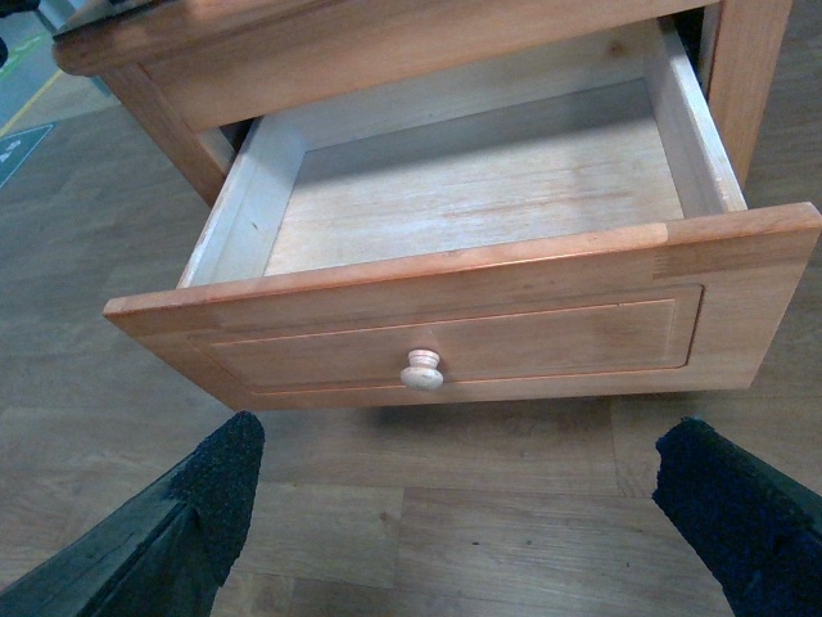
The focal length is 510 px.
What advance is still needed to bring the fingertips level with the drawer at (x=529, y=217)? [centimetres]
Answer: Still 30.0 cm.
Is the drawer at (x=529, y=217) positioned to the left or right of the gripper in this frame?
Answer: Right, no doubt.
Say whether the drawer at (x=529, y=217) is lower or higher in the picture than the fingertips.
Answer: The drawer at (x=529, y=217) is higher in the picture.
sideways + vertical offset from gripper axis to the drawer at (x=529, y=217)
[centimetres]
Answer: Go 8.1 cm right and 6.2 cm down.
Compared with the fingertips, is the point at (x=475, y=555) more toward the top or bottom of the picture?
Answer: The point at (x=475, y=555) is closer to the bottom edge than the fingertips.
